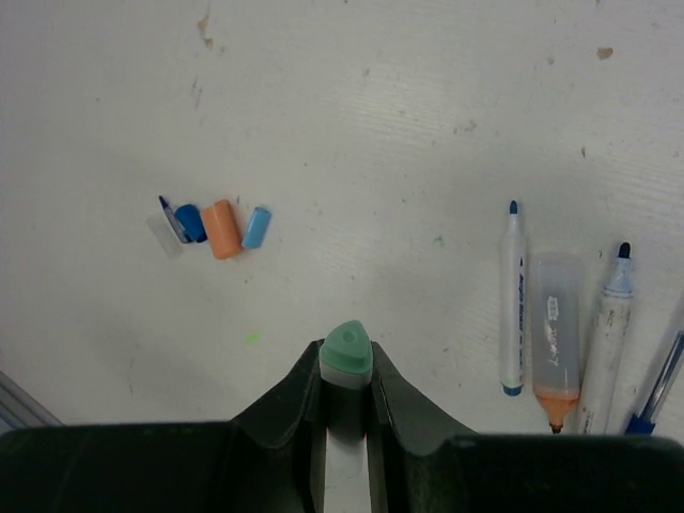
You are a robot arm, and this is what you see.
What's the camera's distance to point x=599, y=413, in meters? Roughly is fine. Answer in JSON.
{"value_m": 0.22}
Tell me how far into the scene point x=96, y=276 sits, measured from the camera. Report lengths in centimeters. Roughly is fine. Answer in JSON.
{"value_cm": 42}
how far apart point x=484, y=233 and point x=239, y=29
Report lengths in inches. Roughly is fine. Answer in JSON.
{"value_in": 9}
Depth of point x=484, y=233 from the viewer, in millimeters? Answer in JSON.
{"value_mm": 243}
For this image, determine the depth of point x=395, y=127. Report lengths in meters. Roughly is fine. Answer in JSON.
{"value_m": 0.26}
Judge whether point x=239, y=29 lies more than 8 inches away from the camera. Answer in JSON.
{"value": true}
